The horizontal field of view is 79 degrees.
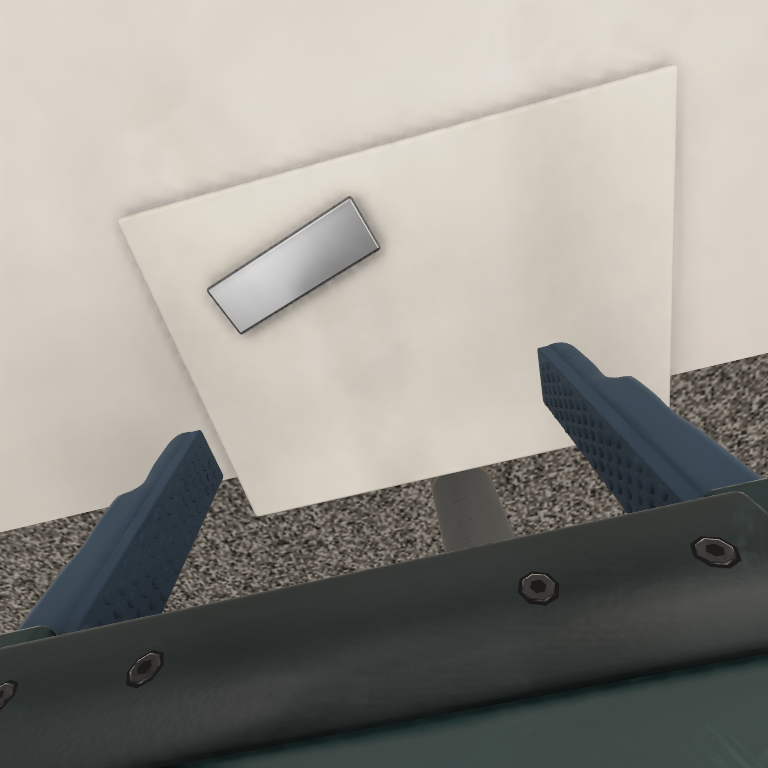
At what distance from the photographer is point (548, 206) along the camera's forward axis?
23.7 cm

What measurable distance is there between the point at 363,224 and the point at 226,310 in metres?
0.09

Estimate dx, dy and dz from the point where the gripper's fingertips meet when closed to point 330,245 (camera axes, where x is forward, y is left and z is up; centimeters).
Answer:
(8.1, 2.3, 8.0)

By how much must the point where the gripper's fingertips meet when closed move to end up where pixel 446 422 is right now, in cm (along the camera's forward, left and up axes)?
(13.6, -4.3, -1.4)

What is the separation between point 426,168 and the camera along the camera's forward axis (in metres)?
0.23

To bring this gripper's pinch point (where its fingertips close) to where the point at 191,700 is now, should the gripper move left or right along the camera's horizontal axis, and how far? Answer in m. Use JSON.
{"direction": "left", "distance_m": 0.018}

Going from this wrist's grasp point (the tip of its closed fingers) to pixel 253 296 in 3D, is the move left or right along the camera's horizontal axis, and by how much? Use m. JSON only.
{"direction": "left", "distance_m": 0.065}

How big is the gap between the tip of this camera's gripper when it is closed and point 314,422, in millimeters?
139

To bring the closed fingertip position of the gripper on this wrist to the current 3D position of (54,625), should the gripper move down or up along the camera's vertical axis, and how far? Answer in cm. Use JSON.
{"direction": "down", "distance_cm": 3.5}

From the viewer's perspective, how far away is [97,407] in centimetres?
28.4

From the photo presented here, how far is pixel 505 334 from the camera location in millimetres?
265

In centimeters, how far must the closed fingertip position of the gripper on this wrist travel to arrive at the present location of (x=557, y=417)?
5.8

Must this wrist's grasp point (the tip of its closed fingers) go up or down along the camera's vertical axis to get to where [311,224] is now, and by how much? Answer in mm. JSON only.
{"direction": "up", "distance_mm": 89}

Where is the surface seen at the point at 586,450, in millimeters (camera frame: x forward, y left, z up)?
(119, -52, -17)

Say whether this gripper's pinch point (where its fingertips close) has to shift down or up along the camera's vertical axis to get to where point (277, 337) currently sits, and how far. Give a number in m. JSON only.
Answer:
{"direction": "up", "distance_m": 0.036}

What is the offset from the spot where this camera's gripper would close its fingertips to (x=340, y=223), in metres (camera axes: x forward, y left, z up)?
(0.076, 0.018, 0.090)

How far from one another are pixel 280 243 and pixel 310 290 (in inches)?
1.08

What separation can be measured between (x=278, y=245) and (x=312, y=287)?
0.087ft

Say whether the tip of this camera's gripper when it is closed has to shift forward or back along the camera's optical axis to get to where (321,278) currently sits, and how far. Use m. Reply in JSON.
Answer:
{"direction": "forward", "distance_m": 0.088}

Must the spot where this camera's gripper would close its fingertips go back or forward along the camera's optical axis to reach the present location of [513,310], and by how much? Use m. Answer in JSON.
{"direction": "forward", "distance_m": 0.107}
